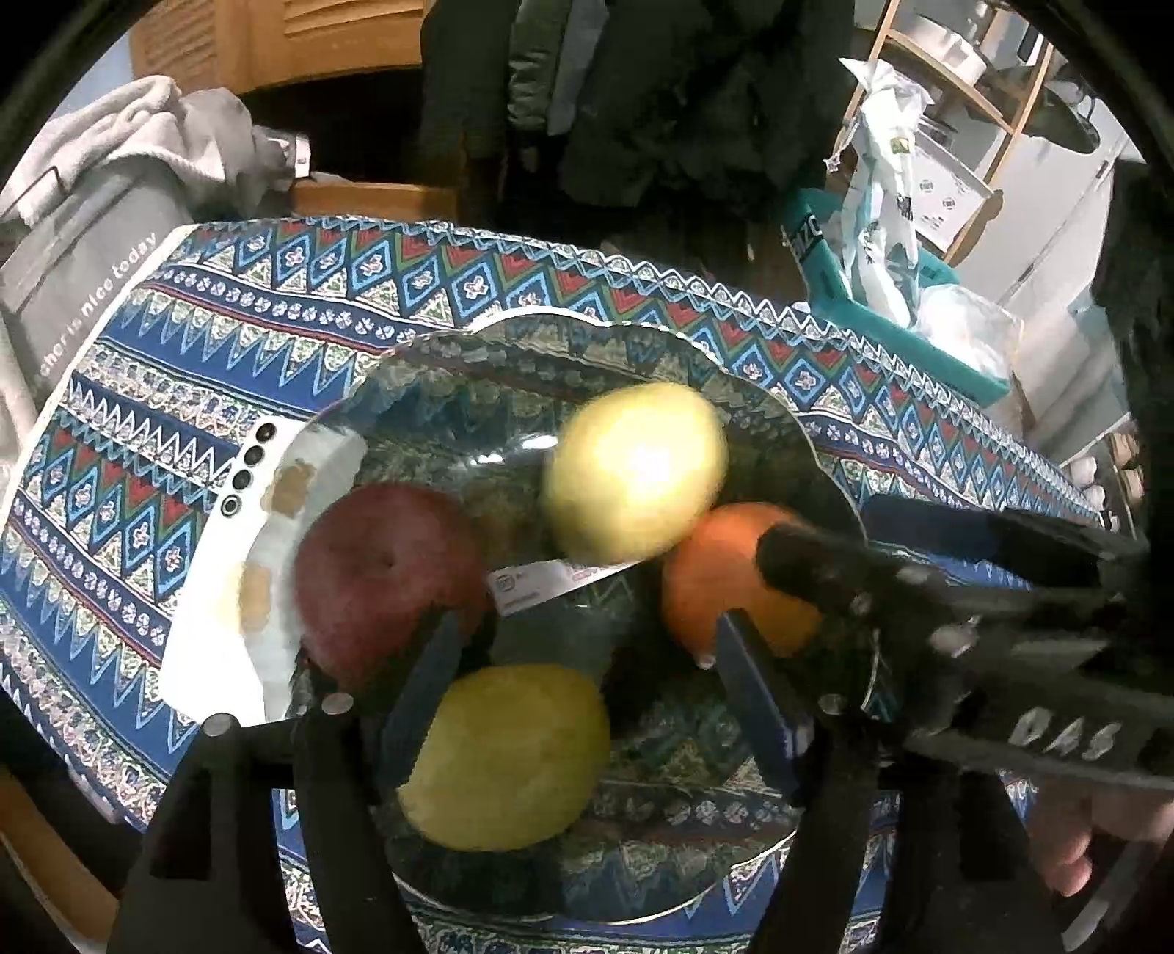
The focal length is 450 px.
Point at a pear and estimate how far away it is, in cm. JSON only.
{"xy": [635, 469], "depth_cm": 15.0}
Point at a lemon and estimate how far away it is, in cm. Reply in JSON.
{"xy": [507, 756], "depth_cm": 10.9}
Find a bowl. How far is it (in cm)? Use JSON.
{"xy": [793, 439], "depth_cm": 18.5}
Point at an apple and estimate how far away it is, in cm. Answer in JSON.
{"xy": [382, 580], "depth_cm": 12.4}
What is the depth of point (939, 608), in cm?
6.1
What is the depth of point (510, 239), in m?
0.251
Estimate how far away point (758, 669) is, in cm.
8.5
